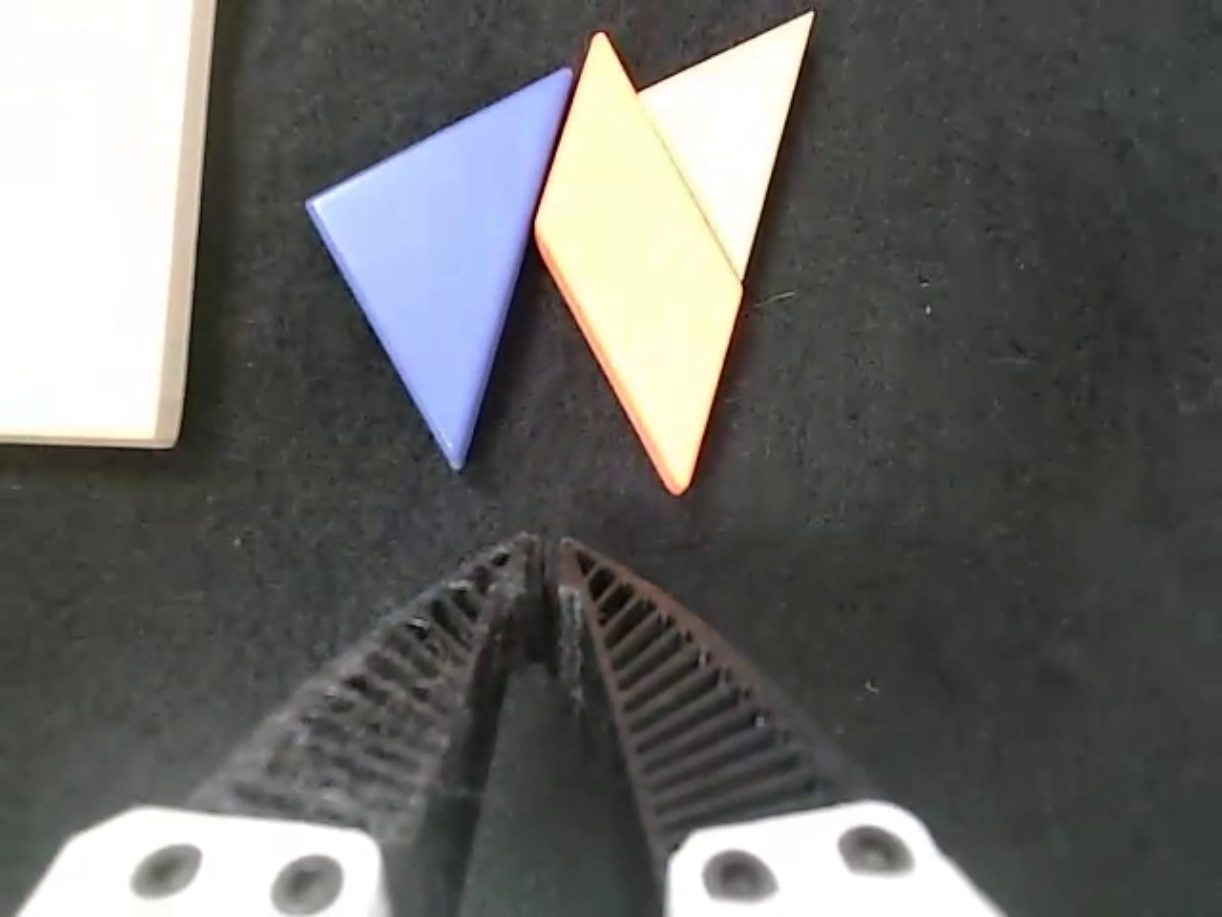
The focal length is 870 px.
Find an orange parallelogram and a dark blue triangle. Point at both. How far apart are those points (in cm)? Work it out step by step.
Orange parallelogram: at (652, 287), depth ≈ 13.8 cm
Dark blue triangle: at (426, 230), depth ≈ 13.5 cm
Offset across the image ≈ 3.6 cm
Depth offset = 13.8 − 13.5 = 0.3 cm
Distance = √(offset across the image² + depth offset²) = √(3.6² + 0.3²) = 3.6 cm
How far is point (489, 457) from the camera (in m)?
0.140
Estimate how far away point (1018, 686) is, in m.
0.144
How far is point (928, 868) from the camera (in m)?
0.074
